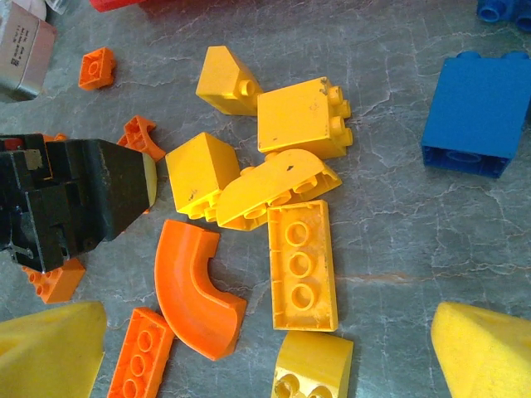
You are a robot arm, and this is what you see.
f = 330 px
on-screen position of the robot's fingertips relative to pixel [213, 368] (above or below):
above
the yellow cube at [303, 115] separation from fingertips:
0.101 metres
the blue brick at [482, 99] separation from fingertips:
0.113 metres
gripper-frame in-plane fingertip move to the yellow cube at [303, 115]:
right by 0.016 metres and up by 0.038 metres
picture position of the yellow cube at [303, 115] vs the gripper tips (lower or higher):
higher
